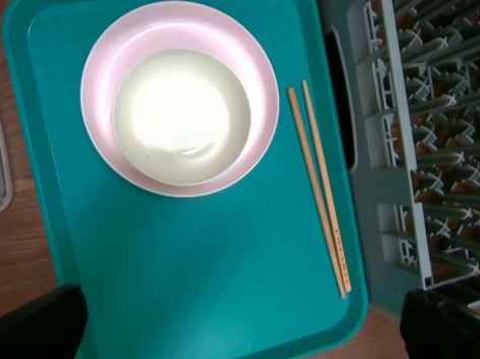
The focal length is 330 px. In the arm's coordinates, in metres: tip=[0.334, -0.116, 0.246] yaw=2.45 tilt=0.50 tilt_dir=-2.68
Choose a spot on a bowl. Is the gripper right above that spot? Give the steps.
Bowl: at (177, 39)
Spot straight below the gripper: (190, 216)
Offset right in the image ~ -0.016 m
Offset up in the image ~ 0.175 m
Image right, in the arm's axes = (cos(yaw), sin(yaw)) = (cos(2.45), sin(2.45)) = (-0.770, 0.638)
Image up, in the arm's axes = (-sin(yaw), cos(yaw)) = (-0.638, -0.770)
Move = offset right * image right + offset up * image up = -0.016 * (-0.770, 0.638) + 0.175 * (-0.638, -0.770) = (-0.099, -0.145) m
Goal = tip + move = (0.334, -0.116) + (-0.099, -0.145) = (0.235, -0.261) m
Length of the move = sqrt((-0.099)**2 + (-0.145)**2) = 0.176 m
Lined up (within 0.02 m)? 0.176 >= 0.02, so no
